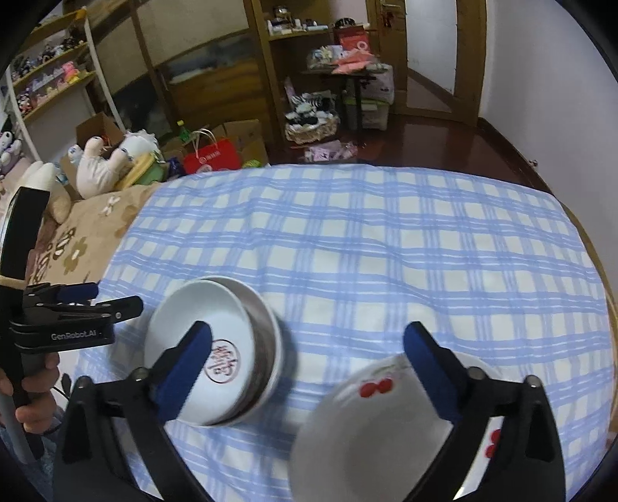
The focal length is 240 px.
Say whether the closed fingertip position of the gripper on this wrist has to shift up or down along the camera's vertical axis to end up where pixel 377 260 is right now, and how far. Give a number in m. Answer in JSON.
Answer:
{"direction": "up", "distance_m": 0.032}

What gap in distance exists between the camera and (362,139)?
1264 millimetres

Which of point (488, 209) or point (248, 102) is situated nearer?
point (488, 209)

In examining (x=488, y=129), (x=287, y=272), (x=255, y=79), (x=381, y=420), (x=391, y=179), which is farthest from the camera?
(x=488, y=129)

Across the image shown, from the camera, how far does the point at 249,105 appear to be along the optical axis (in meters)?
1.132

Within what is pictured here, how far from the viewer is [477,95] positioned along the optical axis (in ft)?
3.966

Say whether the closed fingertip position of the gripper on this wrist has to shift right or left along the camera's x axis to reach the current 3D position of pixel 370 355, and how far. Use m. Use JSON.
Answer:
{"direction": "right", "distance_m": 0.055}

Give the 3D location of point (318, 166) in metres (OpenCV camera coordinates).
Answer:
(0.018, -0.151, 0.381)

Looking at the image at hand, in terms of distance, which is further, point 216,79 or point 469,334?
point 216,79

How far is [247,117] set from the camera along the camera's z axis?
1192 millimetres

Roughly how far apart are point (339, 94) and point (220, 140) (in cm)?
83.0

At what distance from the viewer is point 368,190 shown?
331 mm

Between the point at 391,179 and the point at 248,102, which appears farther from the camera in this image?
the point at 248,102

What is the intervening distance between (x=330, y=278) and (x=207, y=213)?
0.246m

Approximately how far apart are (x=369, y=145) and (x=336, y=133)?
19.9 cm

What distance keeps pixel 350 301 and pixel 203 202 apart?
31.0cm

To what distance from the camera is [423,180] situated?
0.325 m

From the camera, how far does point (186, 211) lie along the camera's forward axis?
37.9 cm

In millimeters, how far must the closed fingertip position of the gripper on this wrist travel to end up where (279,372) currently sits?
63

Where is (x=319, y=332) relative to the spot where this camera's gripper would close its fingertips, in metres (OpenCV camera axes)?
(0.010, 0.034, 0.085)

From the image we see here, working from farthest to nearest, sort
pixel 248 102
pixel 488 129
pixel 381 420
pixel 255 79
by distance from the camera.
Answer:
pixel 488 129 → pixel 248 102 → pixel 255 79 → pixel 381 420

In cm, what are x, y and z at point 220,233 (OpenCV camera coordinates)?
(-12.8, -3.3, 33.2)

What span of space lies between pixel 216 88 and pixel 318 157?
0.793 m

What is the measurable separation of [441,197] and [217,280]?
31.3cm

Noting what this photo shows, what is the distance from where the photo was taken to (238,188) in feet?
1.249

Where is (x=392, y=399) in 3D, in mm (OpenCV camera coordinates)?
(68, 116, 160)

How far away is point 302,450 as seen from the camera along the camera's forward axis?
133 mm
